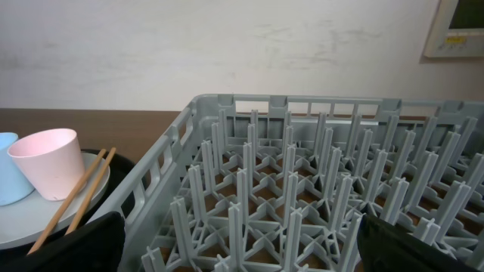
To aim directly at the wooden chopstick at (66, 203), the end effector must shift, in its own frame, down.
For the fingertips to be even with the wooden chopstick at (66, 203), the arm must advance 17 centimetres.
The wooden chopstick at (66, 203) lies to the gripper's left.
